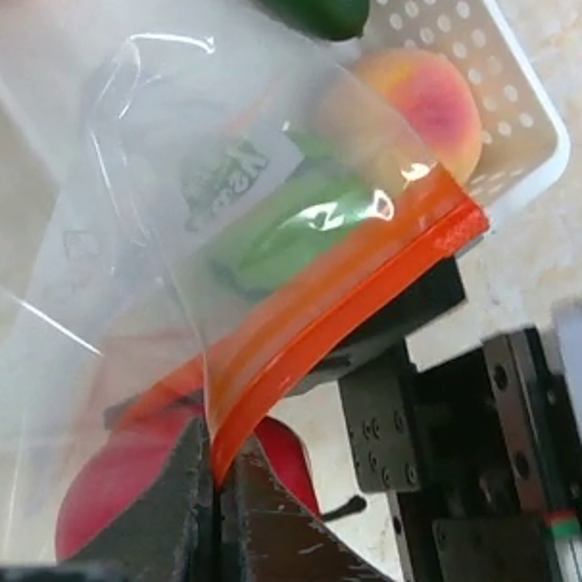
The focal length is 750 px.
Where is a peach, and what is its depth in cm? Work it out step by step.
Location: (419, 83)
Endpoints: (354, 65), (467, 178)
Span in the image = √((467 - 354)² + (178 - 65)²) = 160 px
Real span ≈ 7.6 cm
Distance from the camera = focal length × real span / span in the image = 750 × 7.6 / 160 = 35.6 cm
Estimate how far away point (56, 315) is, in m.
0.373
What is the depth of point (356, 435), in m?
0.244
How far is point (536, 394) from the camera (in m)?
0.164
